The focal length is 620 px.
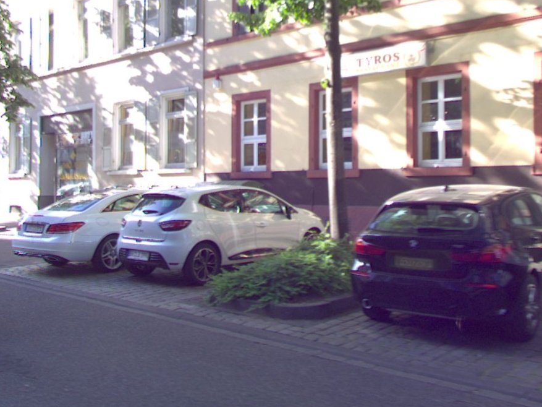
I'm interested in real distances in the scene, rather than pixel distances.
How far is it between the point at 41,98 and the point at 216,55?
397 inches

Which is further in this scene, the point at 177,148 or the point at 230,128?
the point at 177,148

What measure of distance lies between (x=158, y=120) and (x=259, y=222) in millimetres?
10044

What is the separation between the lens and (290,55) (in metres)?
15.4

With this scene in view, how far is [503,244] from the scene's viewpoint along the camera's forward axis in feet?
18.5

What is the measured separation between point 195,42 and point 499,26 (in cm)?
905

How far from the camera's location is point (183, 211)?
918cm

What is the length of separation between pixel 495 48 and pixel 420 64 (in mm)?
1579

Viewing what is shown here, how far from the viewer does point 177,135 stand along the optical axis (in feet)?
63.0

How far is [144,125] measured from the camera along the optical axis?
64.4ft

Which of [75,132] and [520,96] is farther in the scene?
[75,132]

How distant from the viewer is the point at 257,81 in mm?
16294

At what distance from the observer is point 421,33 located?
13.0 meters

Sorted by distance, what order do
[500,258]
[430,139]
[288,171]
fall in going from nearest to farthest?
[500,258], [430,139], [288,171]

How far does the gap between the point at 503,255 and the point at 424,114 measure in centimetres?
833

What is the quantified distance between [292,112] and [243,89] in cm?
188

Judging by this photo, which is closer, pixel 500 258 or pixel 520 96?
pixel 500 258

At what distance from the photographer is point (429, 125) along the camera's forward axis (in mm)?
13124

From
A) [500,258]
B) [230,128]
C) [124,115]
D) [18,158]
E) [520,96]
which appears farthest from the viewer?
[18,158]

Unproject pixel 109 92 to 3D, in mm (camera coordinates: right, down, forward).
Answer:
(-5558, -3712, 21036)

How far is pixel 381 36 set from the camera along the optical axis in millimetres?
13645

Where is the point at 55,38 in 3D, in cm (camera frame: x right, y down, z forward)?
(-818, -608, 2323)

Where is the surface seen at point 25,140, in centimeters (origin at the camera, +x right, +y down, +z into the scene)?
(-996, -248, 2500)
